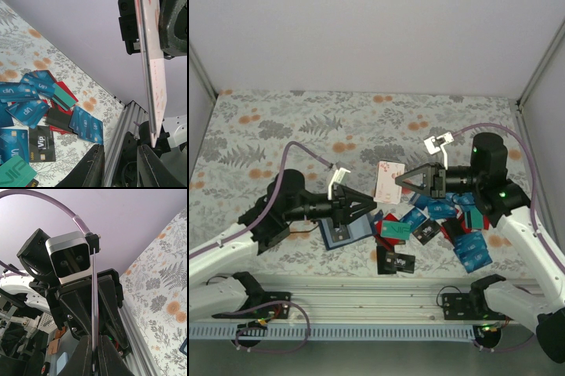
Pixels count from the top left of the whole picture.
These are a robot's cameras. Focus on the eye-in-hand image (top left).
Operator: How far apart are the jaw tips and the black card seen at (42,144) (cm)? Number only.
Robot: 31.7
Operator: The gripper needs to line up with the blue credit cards seen at (15,90); what side-to-side move does that take (cm)? Number only. Positive means right.
Robot: -25.1
Operator: If the gripper moves 48 centimetres in the direction it points, is it still short of the blue credit cards seen at (15,90), or not?
Robot: No.
Operator: what correction lines the end effector up with the teal card seen at (7,175)? horizontal and vertical
Answer in cm. Number only. Use signs: + is right and down.
Robot: (-18.9, 17.1)
Operator: How much does the wrist need to advance for the fingertips to be even with the teal card seen at (7,175) (cm)? Number only.
Robot: 12.0
